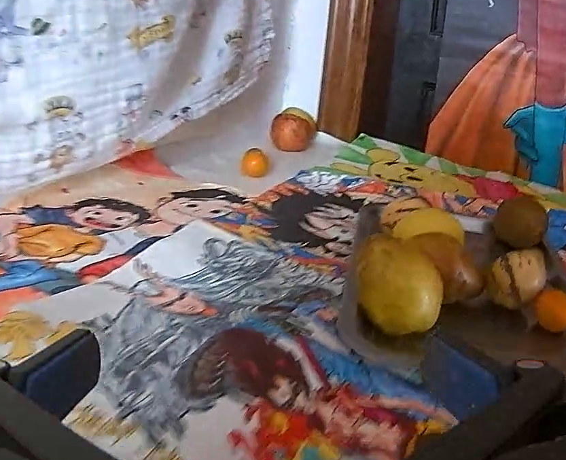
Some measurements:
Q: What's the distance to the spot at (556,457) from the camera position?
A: ~6.0 cm
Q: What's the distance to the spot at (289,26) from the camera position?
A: ~83.7 cm
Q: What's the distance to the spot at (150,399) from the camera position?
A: ~21.4 cm
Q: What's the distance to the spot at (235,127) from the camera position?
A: ~76.6 cm
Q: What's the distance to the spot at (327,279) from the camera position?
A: ~38.8 cm
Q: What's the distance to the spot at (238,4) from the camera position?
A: ~61.4 cm
